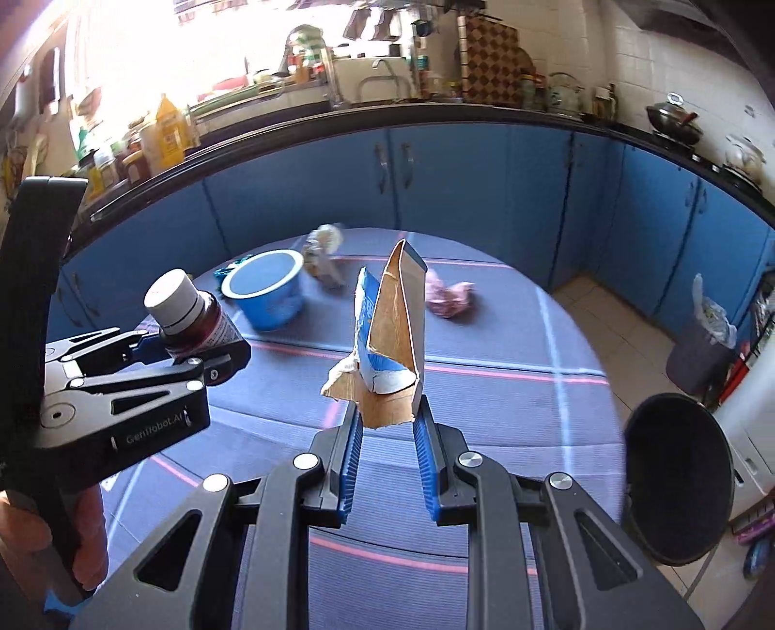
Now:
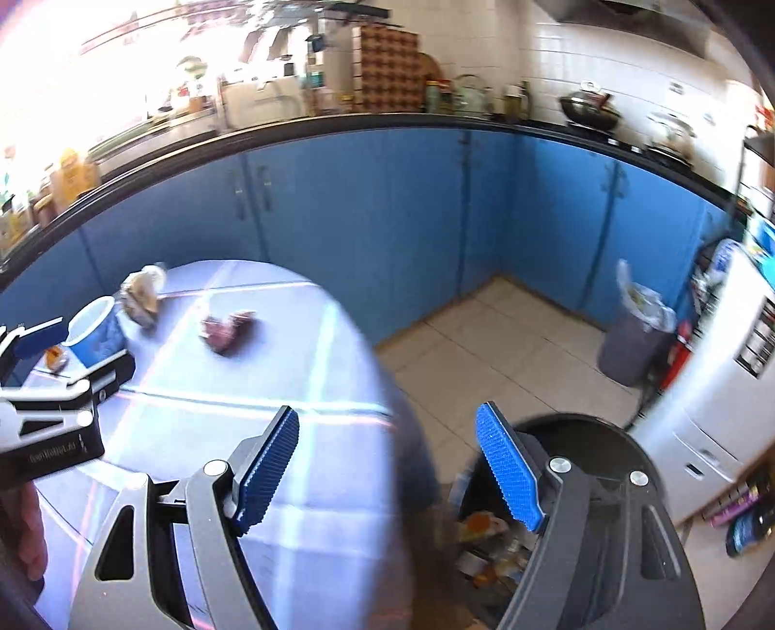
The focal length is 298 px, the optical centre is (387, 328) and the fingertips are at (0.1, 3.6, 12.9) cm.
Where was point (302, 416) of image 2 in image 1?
[554, 377]
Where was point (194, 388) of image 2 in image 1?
[439, 351]
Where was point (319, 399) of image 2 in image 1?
[561, 364]
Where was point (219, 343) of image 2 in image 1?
[453, 311]
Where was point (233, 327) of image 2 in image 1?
[467, 297]
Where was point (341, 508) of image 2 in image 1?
[600, 443]
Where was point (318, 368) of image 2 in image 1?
[551, 339]
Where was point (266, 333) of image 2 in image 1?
[491, 305]
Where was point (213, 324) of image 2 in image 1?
[449, 291]
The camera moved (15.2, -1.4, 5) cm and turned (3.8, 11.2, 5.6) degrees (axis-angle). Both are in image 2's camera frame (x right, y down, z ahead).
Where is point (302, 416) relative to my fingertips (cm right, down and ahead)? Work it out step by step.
In image 1: (554, 377)
Lens distortion: too large to triangulate
Depth by eye ≈ 18.2 cm
Right of the camera ≈ -5.5 cm
Down from the camera ≈ 5.7 cm
From the fingertips = (right, down, depth) − fingertips = (-5.5, 5.7, 18.2) − (0.1, 3.6, 12.9) = (-5.6, 2.1, 5.3) cm
Would the fingertips close on that exact spot? no
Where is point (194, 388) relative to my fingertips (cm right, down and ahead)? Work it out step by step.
In image 1: (439, 351)
Lens distortion: too large to triangulate
Depth by eye ≈ 20.0 cm
Right of the camera ≈ -15.6 cm
Down from the camera ≈ 4.8 cm
From the fingertips = (right, down, depth) − fingertips = (-15.6, 4.8, 20.0) − (0.1, 3.6, 12.9) = (-15.7, 1.2, 7.1) cm
Would the fingertips close on that exact spot? no
